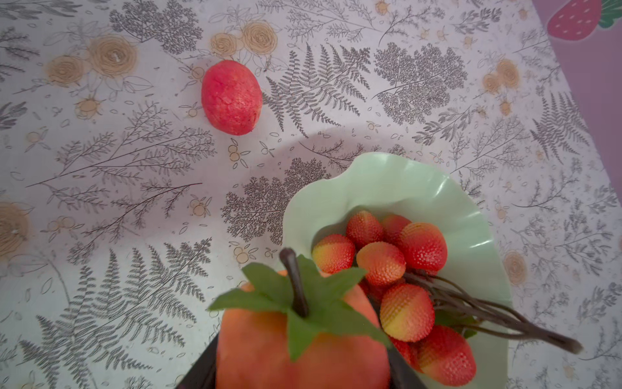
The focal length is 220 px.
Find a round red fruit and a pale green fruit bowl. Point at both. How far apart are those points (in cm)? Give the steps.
Round red fruit: at (232, 97), depth ≈ 18.1 cm
Pale green fruit bowl: at (387, 175), depth ≈ 19.8 cm
Offset in the image plane ≈ 14.8 cm
Depth offset = 19.8 − 18.1 = 1.7 cm
Straight-line distance = √(offset in the image plane² + depth offset²) = √(14.8² + 1.7²) = 14.9 cm
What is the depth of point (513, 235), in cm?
28.3
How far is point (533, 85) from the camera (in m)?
0.328
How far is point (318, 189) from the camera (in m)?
0.179
